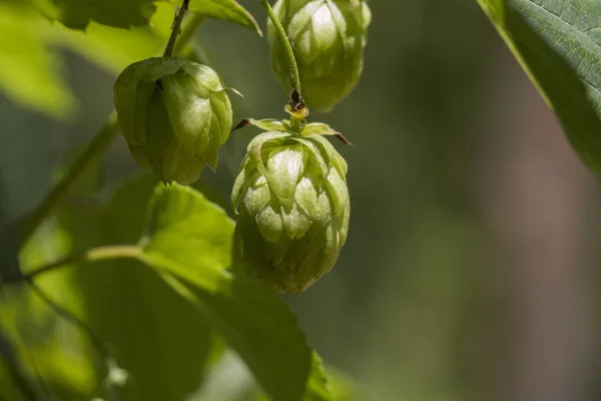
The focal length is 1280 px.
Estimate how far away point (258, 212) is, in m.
0.25
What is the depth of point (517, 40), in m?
0.25
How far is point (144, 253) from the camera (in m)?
0.32
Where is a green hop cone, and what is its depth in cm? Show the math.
Position in the image: (291, 209)
Edge pixels: (289, 293), (291, 134)
Size in the image = √((291 − 289)² + (293 − 134)²) = 159 px
Physical size ≈ 3.1 cm
Depth = focal length × physical size / size in the image = 1280 × 3.1 / 159 = 25.0 cm
